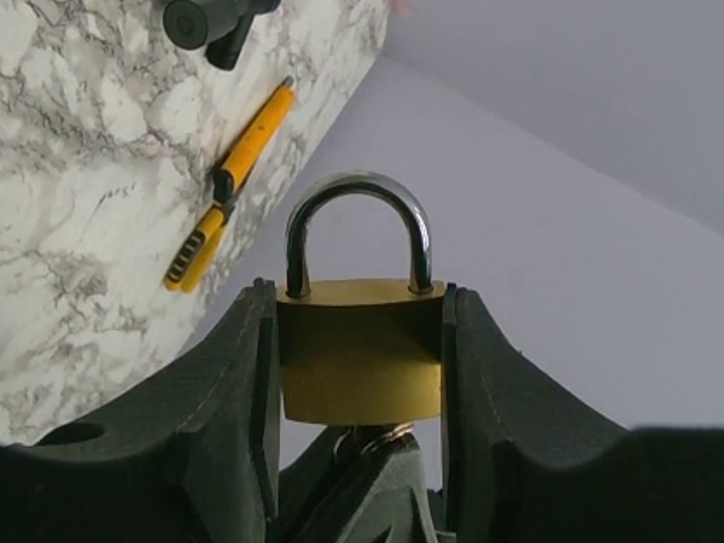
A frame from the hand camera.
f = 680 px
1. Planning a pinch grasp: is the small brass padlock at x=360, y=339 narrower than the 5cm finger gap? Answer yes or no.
Yes.
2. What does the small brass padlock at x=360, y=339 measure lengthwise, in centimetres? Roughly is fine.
About 5cm.
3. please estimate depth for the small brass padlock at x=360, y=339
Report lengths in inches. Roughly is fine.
About 5in.
